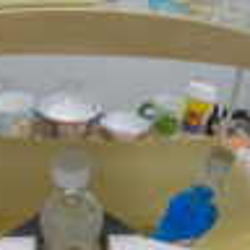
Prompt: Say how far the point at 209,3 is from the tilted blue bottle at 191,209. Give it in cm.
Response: 12.0 centimeters.

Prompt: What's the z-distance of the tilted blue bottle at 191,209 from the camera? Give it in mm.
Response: 140 millimeters.

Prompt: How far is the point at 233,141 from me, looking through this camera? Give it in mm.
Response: 648 millimeters.

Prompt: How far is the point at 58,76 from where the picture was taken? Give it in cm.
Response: 186.2 centimeters.

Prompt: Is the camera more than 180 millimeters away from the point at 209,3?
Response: No.

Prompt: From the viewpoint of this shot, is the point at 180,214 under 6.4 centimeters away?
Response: No.

